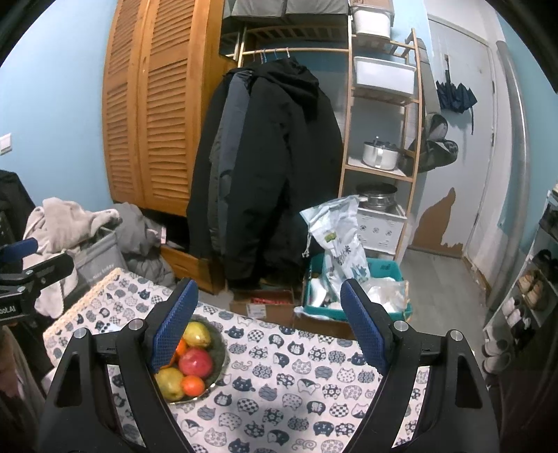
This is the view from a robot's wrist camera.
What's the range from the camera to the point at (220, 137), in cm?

It's 64.1 centimetres away.

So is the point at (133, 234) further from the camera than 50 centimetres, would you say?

Yes.

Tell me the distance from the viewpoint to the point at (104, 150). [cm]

Looks like 93.1 centimetres.

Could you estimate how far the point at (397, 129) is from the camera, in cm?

Its depth is about 84.4 centimetres.

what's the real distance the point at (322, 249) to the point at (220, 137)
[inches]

Looks like 21.3 inches.

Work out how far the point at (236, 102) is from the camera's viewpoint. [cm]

The depth is 61.1 centimetres.

